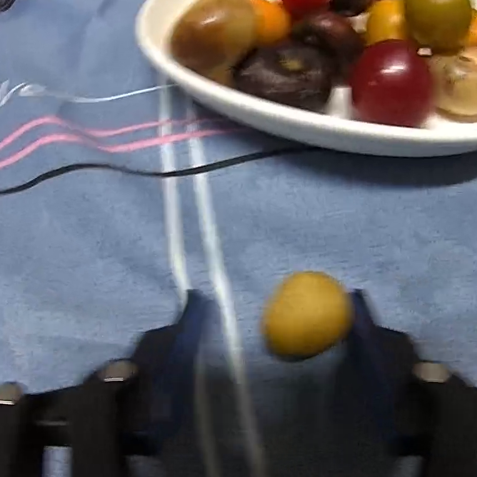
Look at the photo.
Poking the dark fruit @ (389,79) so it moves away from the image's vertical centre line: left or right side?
Left.
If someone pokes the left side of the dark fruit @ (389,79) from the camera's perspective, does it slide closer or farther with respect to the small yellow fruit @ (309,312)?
Farther.
